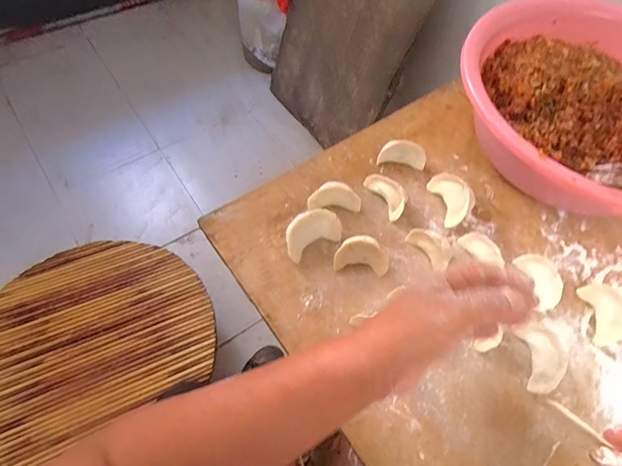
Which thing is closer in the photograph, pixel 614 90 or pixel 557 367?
pixel 557 367

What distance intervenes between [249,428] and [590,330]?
0.352m

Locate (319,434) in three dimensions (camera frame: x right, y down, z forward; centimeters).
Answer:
(0.6, 14.7, 27.7)

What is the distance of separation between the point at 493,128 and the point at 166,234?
74.9cm

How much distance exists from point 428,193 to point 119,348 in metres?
0.573

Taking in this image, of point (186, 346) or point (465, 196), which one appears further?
point (186, 346)

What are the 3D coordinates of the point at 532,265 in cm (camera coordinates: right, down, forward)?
(23.5, 3.5, 40.1)

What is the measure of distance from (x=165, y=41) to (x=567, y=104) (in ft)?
2.936

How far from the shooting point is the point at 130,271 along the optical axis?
2.337ft

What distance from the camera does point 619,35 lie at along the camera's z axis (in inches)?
19.22

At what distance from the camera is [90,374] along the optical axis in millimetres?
634

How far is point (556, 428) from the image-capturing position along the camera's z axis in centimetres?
34.3

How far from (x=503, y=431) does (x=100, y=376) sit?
2.001 ft

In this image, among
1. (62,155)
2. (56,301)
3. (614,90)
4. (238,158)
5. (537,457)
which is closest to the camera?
(537,457)

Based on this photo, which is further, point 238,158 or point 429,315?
point 238,158

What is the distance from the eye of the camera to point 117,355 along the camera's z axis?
65.3cm

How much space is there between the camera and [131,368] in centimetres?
65.2

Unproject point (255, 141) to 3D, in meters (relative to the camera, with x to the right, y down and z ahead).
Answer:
(-0.157, -0.263, 1.079)

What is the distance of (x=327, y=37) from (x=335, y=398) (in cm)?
85.6

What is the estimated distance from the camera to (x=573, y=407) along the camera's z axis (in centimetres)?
35.1

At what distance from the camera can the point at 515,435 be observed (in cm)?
33.5

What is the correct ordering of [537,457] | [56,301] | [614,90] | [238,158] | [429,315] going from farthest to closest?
1. [238,158]
2. [56,301]
3. [614,90]
4. [537,457]
5. [429,315]

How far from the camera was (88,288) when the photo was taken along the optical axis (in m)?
0.680
